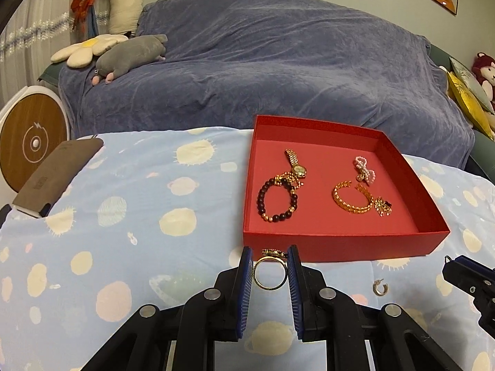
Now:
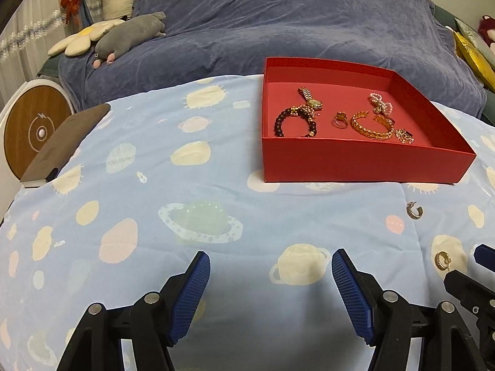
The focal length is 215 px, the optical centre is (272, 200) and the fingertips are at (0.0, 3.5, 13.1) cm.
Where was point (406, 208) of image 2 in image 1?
[372, 285]
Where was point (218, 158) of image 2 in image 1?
[203, 230]
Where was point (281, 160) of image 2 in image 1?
[260, 243]
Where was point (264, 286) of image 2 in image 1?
[240, 354]
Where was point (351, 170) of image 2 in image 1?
[323, 255]
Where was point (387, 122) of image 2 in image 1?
[368, 193]
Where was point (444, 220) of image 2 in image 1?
[409, 293]
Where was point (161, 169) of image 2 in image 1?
[150, 233]
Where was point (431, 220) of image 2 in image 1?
[395, 295]
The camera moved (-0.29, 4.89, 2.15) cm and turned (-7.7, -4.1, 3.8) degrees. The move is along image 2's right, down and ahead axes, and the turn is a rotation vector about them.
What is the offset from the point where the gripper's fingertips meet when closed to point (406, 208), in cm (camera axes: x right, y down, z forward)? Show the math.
Same point in image 1: (372, 285)
Lens distortion: too large to triangulate
Depth by eye ≈ 17.7 cm
Right of the camera ≈ 12.8 cm
Down from the camera ≈ 0.7 cm
From the fingertips = (right, down, depth) - fingertips = (12.8, 0.7, 17.7) - (0.0, 3.5, 13.1) = (12.8, -2.8, 4.6) cm
Between the fingers? no
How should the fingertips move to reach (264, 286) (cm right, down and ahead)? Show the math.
Same point in image 1: (240, 354)
Lens distortion: too large to triangulate
Depth by eye ≈ 13.7 cm
Right of the camera ≈ -0.5 cm
Down from the camera ≈ 5.8 cm
From the fingertips = (right, down, depth) - fingertips = (-0.5, 5.8, 13.7) - (0.0, 3.5, 13.1) = (-0.5, 2.3, 0.6) cm
Between the fingers? no
